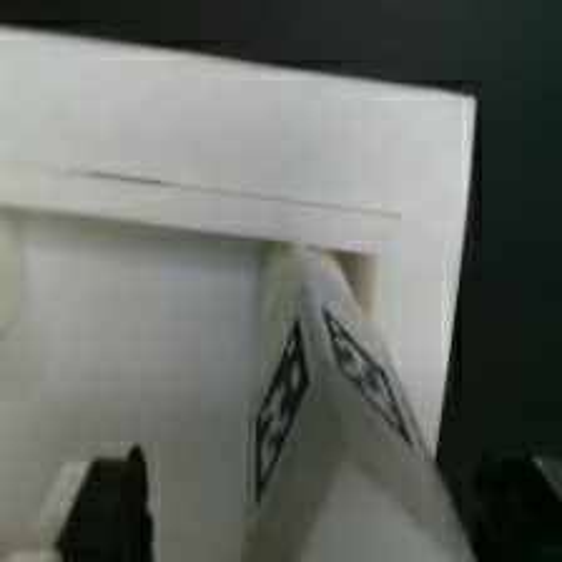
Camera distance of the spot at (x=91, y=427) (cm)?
The spot at (x=91, y=427) sits about 15.3 centimeters away.

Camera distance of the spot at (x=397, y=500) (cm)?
The spot at (x=397, y=500) sits about 6.0 centimeters away.

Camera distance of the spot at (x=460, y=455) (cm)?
The spot at (x=460, y=455) sits about 17.0 centimeters away.

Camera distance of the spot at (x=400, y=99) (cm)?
The spot at (x=400, y=99) sits about 11.3 centimeters away.

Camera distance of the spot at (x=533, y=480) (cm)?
The spot at (x=533, y=480) sits about 7.4 centimeters away.

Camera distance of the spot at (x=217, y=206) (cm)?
The spot at (x=217, y=206) sits about 11.4 centimeters away.

